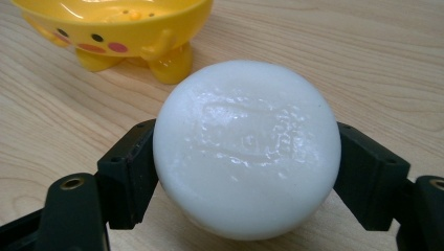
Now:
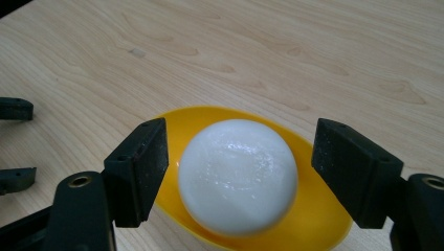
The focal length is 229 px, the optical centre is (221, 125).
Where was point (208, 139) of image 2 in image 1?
moved
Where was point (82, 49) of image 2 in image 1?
out of view
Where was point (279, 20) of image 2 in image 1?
out of view
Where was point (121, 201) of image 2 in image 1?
on the gripper
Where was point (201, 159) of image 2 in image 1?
moved
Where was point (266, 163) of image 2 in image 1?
moved
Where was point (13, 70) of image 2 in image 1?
out of view
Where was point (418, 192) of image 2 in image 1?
on the gripper
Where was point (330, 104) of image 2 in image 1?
out of view
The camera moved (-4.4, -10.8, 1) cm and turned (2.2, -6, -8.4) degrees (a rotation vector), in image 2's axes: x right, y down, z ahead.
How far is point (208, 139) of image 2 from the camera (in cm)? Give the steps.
In image 1: it moved, so can't triangulate
Depth: about 12.7 cm
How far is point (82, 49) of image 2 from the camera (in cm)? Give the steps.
In image 1: out of view, so can't triangulate
Depth: about 27.4 cm
